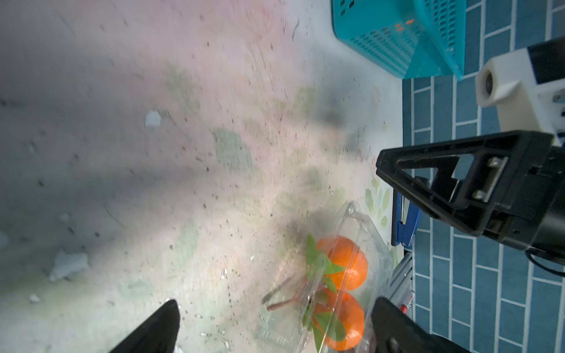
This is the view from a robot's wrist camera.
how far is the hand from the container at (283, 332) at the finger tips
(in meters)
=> roughly 0.171 meters
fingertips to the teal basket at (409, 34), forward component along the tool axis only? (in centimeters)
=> roughly 24.9 centimeters
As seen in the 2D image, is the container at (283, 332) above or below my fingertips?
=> below
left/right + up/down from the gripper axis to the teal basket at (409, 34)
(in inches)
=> right by 6.8 inches; up by 5.4 inches
